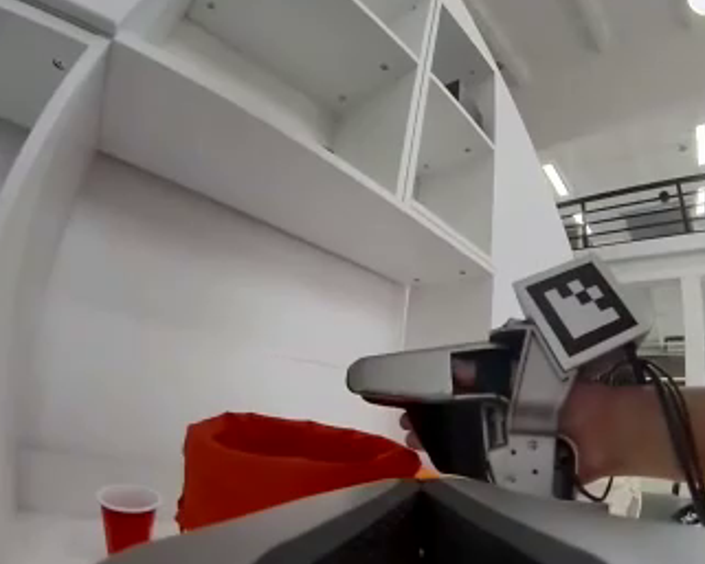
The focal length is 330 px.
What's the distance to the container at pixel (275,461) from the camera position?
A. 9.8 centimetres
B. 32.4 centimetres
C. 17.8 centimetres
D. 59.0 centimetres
C.
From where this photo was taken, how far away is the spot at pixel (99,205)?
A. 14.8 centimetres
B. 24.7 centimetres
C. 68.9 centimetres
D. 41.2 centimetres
D.
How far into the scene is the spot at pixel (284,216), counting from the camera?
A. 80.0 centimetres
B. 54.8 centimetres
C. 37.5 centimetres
B.
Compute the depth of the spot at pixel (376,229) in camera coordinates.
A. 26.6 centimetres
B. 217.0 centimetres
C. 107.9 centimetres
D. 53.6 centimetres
D.
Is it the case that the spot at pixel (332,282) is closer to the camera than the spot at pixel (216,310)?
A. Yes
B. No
B.
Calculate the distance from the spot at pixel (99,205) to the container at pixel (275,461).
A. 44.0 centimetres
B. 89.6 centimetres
A.
